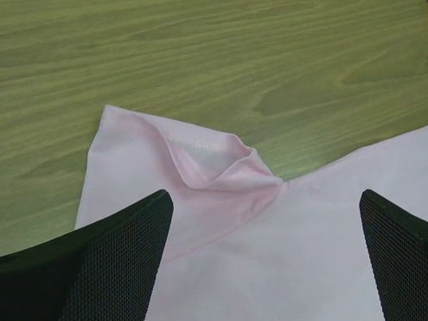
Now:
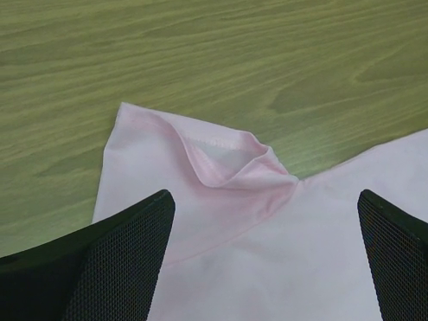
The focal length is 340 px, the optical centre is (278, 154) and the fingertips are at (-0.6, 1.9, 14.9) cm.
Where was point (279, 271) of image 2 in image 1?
[265, 272]
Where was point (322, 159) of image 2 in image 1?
[307, 161]
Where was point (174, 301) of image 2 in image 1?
[159, 302]
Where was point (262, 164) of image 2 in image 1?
[246, 166]
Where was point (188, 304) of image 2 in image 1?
[174, 306]
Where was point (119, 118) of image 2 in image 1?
[103, 121]
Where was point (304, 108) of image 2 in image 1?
[290, 110]
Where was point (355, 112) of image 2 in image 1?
[341, 115]
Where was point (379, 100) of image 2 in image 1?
[364, 103]
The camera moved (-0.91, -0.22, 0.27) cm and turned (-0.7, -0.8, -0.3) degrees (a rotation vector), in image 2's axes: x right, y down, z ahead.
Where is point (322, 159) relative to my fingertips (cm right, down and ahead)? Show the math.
Match in image 1: (307, 161)
Lens distortion: small
With the camera's turn undone = (307, 161) rotated by (0.7, 0.8, 0.3) degrees = (312, 157)
Shift in x = 312 - 322 = -10 px
Pixels from centre = 312 - 278 = 34 px
Depth = (focal length * move right - pixels from centre * move ahead) / shift = (340 * (-0.91) - 34 * 0.27) / (-10) = (-309.4 - 9.18) / (-10) = -318.58 / (-10) = 31.9 cm
Right of the camera = (x - centre x) * depth / focal length = (322 - 278) * 31.9 / 340 = 4.1 cm
Down from the camera = (y - centre y) * depth / focal length = (159 - 154) * 31.9 / 340 = 0.5 cm
Offset = (right, down, depth) - fingertips = (4.1, 0.5, 31.9) - (-0.6, 1.9, 14.9) = (4.7, -1.4, 17.0) cm
If I closed now, would that point be between the fingertips? no
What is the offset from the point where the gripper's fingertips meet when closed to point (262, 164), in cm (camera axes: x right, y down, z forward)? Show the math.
Match in image 1: (246, 166)
Lens distortion: small
With the camera's turn undone = (246, 166) rotated by (0.7, 0.8, 0.3) degrees = (251, 162)
Shift in x = 251 - 262 = -11 px
Pixels from centre = 251 - 278 = -27 px
Depth = (focal length * move right - pixels from centre * move ahead) / shift = (340 * (-0.91) - (-27) * 0.27) / (-11) = (-309.4 - (-7.29)) / (-11) = -302.11 / (-11) = 27.5 cm
Right of the camera = (x - centre x) * depth / focal length = (262 - 278) * 27.5 / 340 = -1.3 cm
Down from the camera = (y - centre y) * depth / focal length = (164 - 154) * 27.5 / 340 = 0.8 cm
Offset = (right, down, depth) - fingertips = (-1.3, 0.8, 27.5) - (-0.6, 1.9, 14.9) = (-0.7, -1.1, 12.6) cm
If I closed now, would that point be between the fingertips? no
